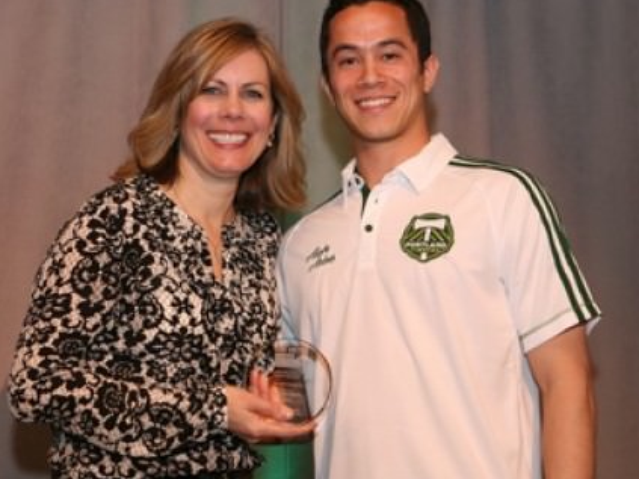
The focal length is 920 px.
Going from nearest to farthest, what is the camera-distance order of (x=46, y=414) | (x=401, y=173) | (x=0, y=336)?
(x=46, y=414) < (x=401, y=173) < (x=0, y=336)

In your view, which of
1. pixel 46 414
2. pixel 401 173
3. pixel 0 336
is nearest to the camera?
pixel 46 414

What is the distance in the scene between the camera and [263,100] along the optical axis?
1.93m

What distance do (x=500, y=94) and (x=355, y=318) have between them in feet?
3.95

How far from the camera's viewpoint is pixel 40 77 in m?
2.46

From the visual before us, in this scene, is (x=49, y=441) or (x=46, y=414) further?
(x=49, y=441)

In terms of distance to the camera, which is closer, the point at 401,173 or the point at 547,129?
the point at 401,173

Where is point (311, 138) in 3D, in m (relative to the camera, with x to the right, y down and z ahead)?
(-0.02, -0.29, 2.66)

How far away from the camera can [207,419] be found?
1592 millimetres

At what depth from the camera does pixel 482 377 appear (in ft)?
5.67

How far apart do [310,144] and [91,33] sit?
0.68 metres

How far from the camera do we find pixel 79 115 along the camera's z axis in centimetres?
248

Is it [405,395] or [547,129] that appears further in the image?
[547,129]

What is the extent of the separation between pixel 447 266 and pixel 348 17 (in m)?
0.59

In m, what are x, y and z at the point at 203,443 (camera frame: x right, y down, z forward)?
(-0.21, 0.37, 1.68)

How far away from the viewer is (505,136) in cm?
273

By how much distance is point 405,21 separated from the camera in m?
1.96

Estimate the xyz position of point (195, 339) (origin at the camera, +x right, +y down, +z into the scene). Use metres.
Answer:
(-0.23, 0.18, 1.68)

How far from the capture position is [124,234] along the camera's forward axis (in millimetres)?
1701

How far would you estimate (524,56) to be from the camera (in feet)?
8.98

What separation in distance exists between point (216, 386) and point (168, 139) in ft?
1.74

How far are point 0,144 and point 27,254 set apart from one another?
30cm

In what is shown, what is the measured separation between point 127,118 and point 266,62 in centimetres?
71
